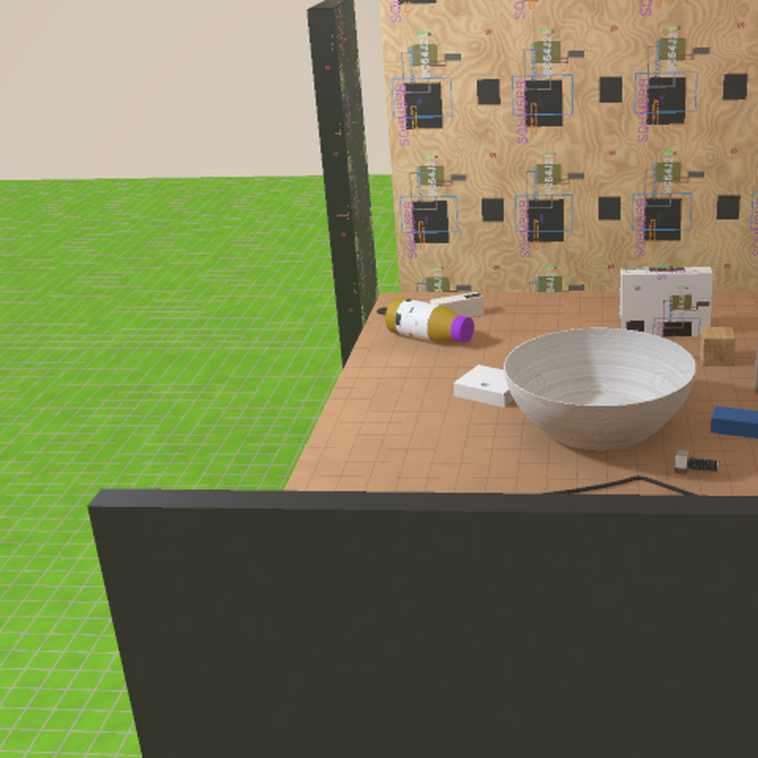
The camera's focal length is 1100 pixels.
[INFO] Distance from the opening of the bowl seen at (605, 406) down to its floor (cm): 6.0
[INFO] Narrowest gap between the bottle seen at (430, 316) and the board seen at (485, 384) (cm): 7.6
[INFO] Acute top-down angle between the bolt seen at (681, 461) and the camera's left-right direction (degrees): 22
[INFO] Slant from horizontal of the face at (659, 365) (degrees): 64
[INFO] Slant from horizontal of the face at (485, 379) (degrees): 1
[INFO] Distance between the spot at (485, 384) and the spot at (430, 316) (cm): 15.6
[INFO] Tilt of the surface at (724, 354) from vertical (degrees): 0
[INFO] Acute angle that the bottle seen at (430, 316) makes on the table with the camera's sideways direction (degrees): 38
